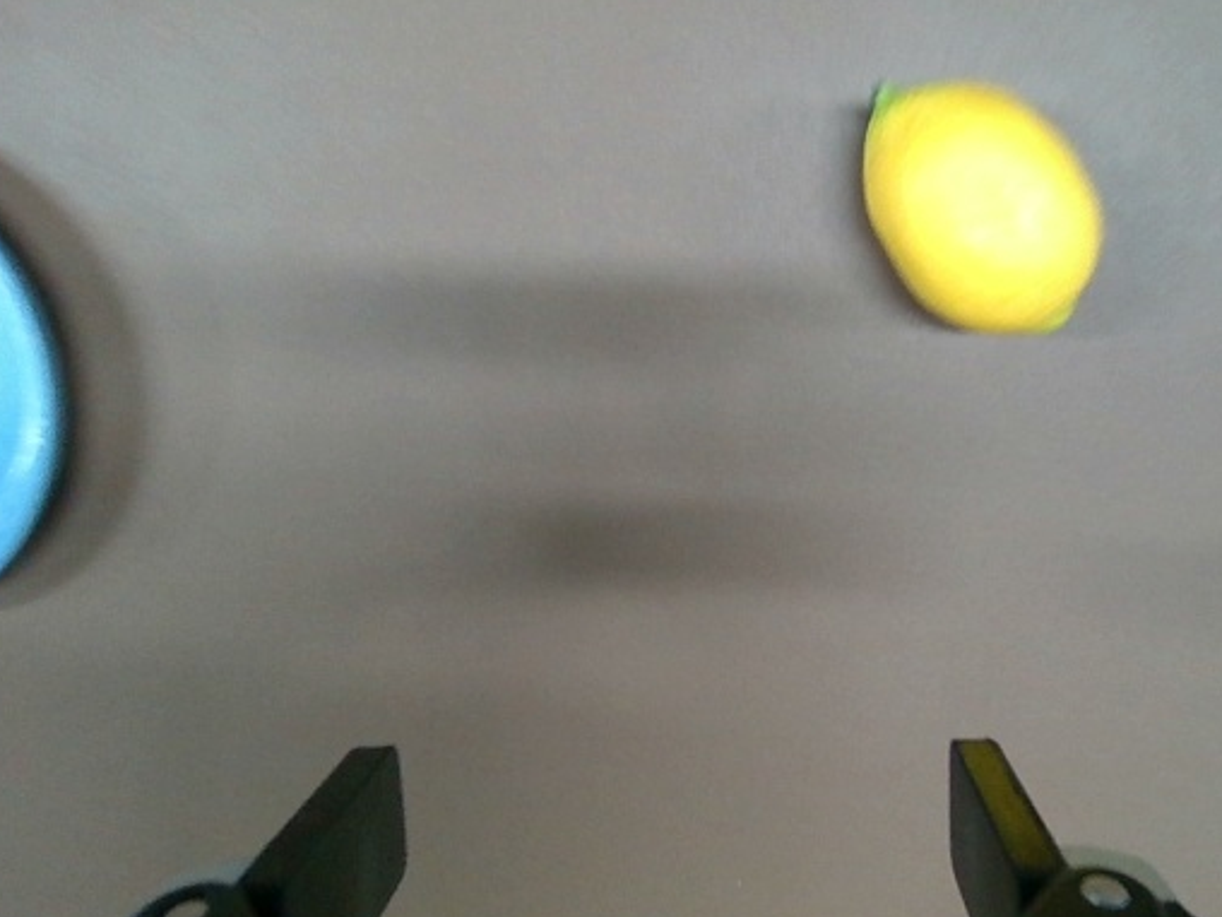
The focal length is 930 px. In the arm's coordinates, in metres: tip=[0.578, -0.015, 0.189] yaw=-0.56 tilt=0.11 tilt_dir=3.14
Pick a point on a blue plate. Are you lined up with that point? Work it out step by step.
Blue plate: at (15, 388)
Going straight down, the gripper lands at: (752, 492)
Error right in the picture ≈ -0.274 m
Error up in the picture ≈ 0.038 m
Picture right, in the arm's axes = (cos(yaw), sin(yaw)) = (cos(-0.56), sin(-0.56)) = (0.847, -0.531)
Picture up, in the arm's axes = (-sin(yaw), cos(yaw)) = (0.531, 0.847)
Move = error right × picture right + error up × picture up = -0.274 × (0.847, -0.531) + 0.038 × (0.531, 0.847) = (-0.212, 0.178) m
Target = tip + move = (0.578, -0.015) + (-0.212, 0.178) = (0.366, 0.163) m
Length of the move = √((-0.212)² + 0.178²) = 0.277 m
Lined up (within 0.02 m)? 0.277 ≥ 0.02, so no
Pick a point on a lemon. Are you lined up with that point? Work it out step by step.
Lemon: at (982, 196)
Going straight down, the gripper lands at: (752, 492)
Error right in the picture ≈ 0.069 m
Error up in the picture ≈ 0.101 m
Picture right, in the arm's axes = (cos(yaw), sin(yaw)) = (cos(-0.56), sin(-0.56)) = (0.847, -0.531)
Picture up, in the arm's axes = (-sin(yaw), cos(yaw)) = (0.531, 0.847)
Move = error right × picture right + error up × picture up = 0.069 × (0.847, -0.531) + 0.101 × (0.531, 0.847) = (0.112, 0.049) m
Target = tip + move = (0.578, -0.015) + (0.112, 0.049) = (0.690, 0.034) m
Length of the move = √(0.112² + 0.049²) = 0.122 m
Lined up (within 0.02 m)? 0.122 ≥ 0.02, so no
